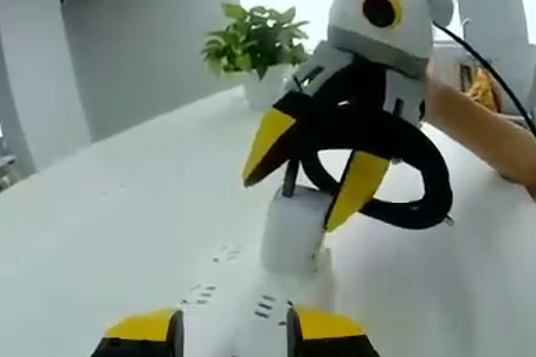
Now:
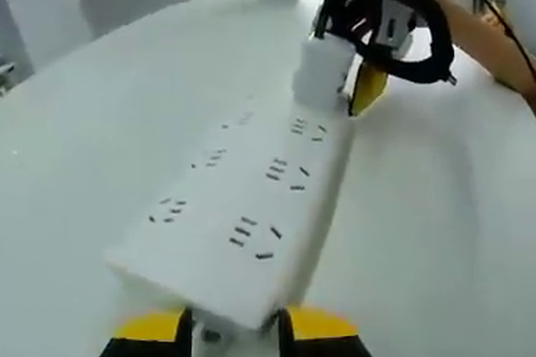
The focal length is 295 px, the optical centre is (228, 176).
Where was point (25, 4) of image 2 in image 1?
[28, 98]
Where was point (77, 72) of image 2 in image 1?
[64, 186]
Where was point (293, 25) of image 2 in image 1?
hidden
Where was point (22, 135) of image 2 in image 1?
[3, 251]
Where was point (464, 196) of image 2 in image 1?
[452, 348]
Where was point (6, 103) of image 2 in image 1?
out of view
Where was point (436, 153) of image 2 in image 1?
[422, 297]
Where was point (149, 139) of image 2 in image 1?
[112, 286]
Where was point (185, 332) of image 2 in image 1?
on the gripper
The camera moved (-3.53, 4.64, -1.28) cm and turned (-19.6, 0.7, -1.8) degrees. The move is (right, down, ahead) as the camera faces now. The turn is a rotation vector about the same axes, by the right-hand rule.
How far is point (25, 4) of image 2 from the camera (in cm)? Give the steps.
Match in image 1: (28, 98)
Lens distortion: too large to triangulate
Estimated depth ≈ 170.0 cm
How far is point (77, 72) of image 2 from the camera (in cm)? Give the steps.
Match in image 1: (64, 186)
Lens distortion: too large to triangulate
Estimated depth ≈ 59.6 cm
